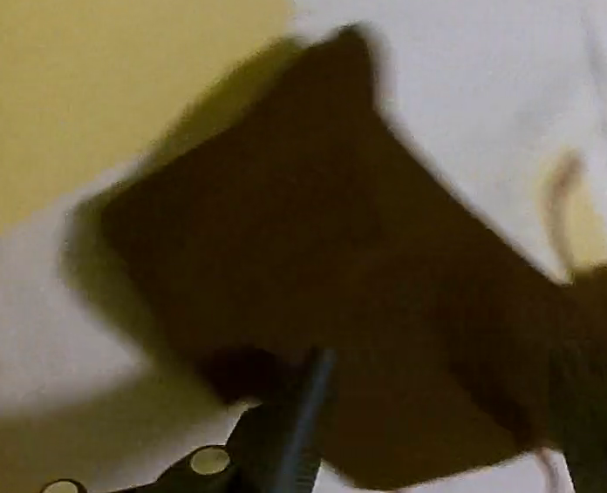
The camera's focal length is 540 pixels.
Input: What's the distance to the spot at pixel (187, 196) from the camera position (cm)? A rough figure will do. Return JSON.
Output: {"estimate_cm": 14}
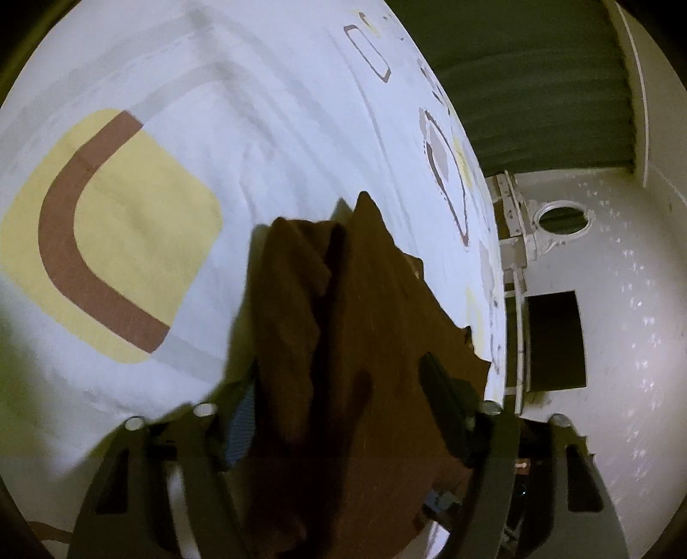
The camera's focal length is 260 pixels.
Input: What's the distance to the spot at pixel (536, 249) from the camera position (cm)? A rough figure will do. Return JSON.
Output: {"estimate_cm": 217}
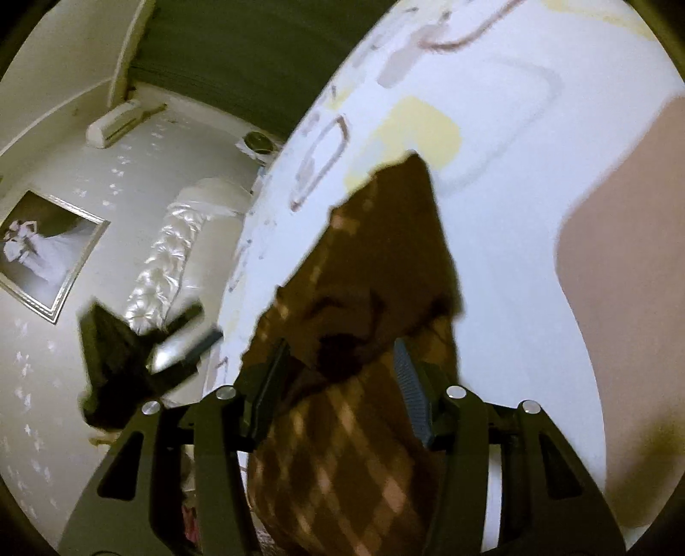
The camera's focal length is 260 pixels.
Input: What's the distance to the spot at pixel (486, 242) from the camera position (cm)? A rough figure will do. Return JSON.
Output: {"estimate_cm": 15}
